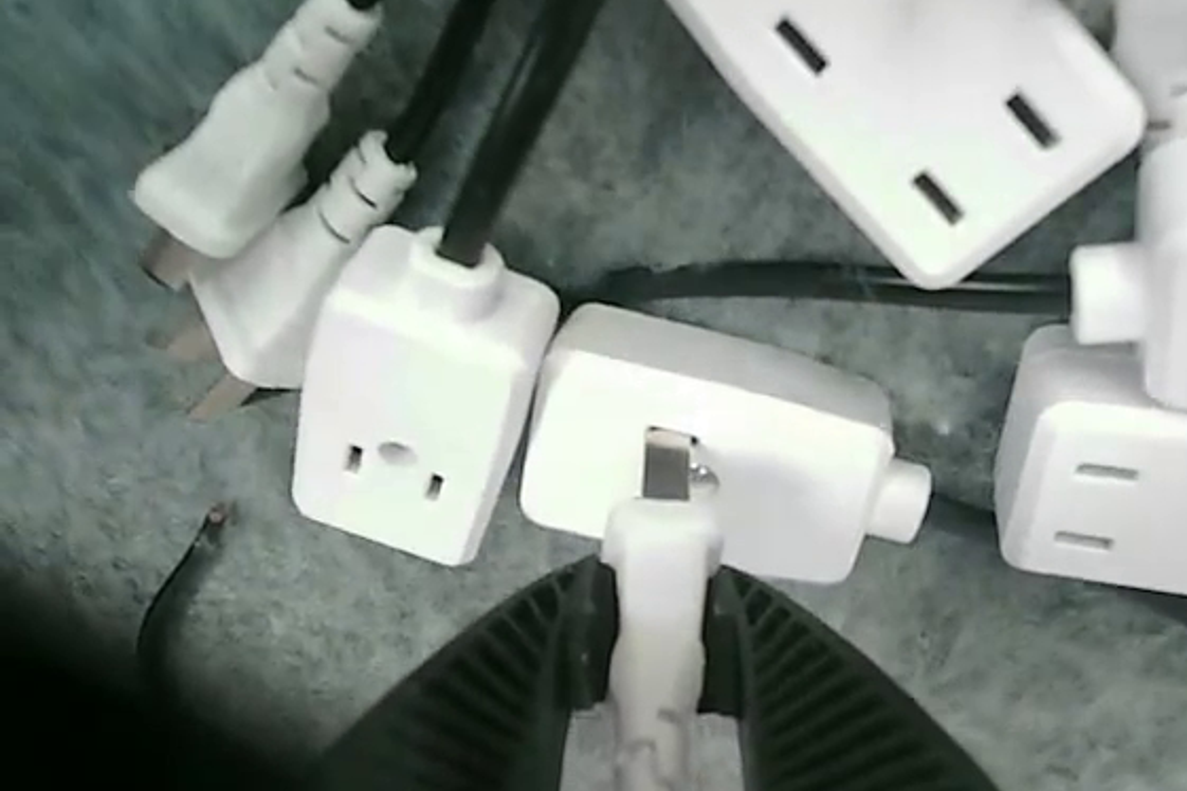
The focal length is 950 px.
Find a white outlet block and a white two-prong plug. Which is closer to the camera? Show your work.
White outlet block: at (731, 451), depth ≈ 14.0 cm
White two-prong plug: at (652, 641), depth ≈ 11.6 cm
Depths: 11.6 < 14.0
Closer to the camera: white two-prong plug
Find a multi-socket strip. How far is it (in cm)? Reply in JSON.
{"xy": [900, 53], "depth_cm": 11.1}
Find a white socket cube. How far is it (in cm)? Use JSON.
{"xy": [413, 407], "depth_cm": 13.8}
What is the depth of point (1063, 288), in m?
0.127
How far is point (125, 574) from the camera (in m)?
0.220
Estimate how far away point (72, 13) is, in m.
0.138
